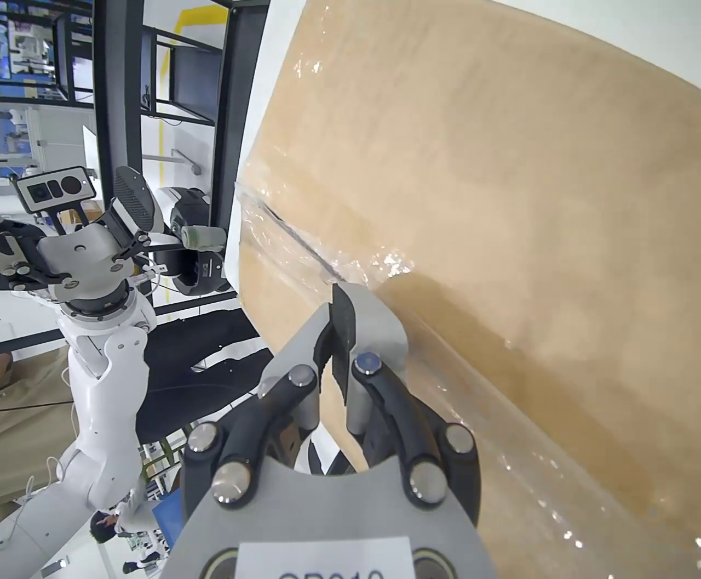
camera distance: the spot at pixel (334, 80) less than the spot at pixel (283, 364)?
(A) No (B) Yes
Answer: (A)
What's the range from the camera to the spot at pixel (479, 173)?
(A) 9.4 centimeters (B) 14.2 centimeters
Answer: (A)
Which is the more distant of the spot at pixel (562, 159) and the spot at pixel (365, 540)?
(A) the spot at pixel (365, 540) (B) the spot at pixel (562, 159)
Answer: (B)
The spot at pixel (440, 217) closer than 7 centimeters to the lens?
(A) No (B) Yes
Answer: (A)
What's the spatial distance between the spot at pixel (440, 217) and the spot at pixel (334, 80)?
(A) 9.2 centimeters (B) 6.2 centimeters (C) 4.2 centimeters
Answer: (A)
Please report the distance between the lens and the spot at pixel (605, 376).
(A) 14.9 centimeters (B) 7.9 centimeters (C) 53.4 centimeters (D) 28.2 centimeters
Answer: (B)
